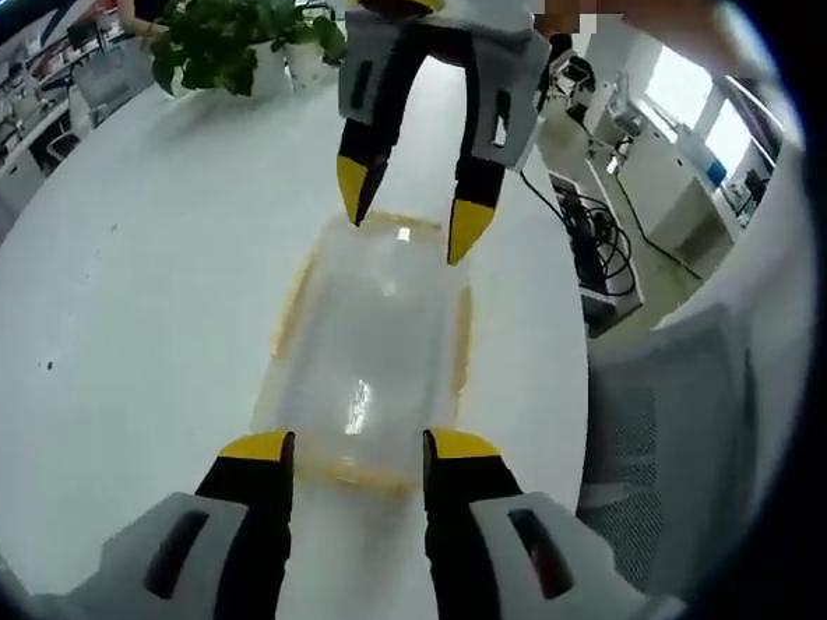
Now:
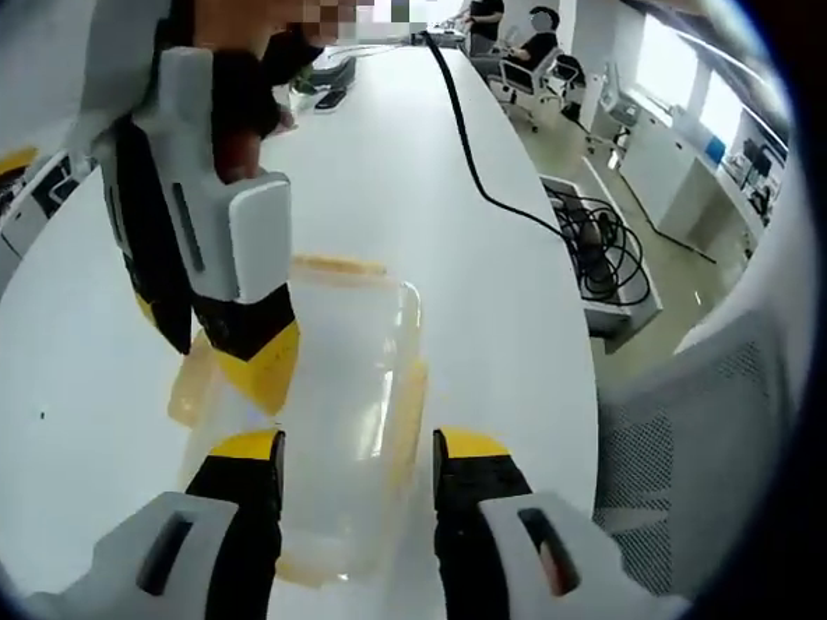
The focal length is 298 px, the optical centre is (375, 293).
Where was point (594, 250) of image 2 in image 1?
[587, 244]
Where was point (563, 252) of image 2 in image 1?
[565, 240]
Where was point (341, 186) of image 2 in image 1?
hidden
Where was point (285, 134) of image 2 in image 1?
[317, 101]
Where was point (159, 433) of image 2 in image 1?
[197, 373]
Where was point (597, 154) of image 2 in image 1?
[597, 157]
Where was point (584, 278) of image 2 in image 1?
[577, 267]
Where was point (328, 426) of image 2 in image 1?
[375, 362]
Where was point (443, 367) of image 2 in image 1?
[470, 318]
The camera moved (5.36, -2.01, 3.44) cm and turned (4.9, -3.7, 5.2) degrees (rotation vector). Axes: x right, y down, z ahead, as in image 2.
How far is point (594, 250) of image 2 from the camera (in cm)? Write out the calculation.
Match in image 1: (587, 244)
Lens distortion: too large to triangulate
Depth ≈ 39.5 cm
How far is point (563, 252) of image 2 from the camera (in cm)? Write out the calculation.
Match in image 1: (565, 240)
Lens distortion: too large to triangulate
Depth ≈ 28.1 cm
